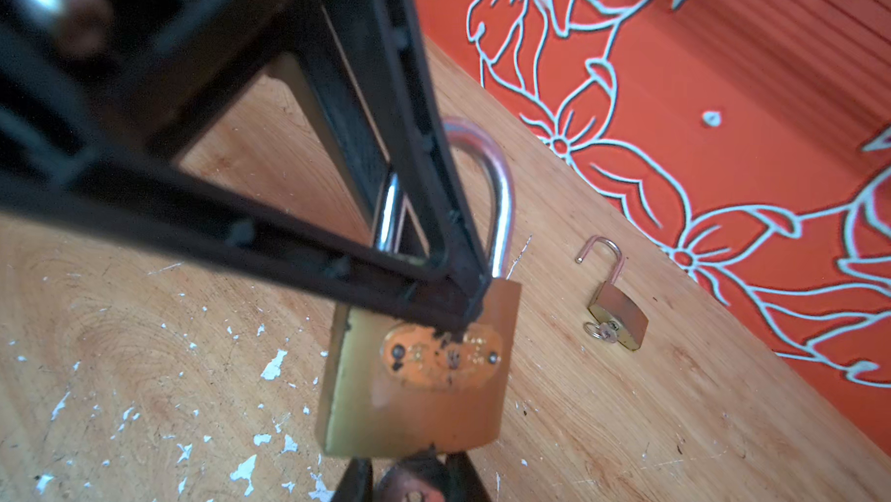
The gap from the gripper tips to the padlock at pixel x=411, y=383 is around 3.8 centimeters.
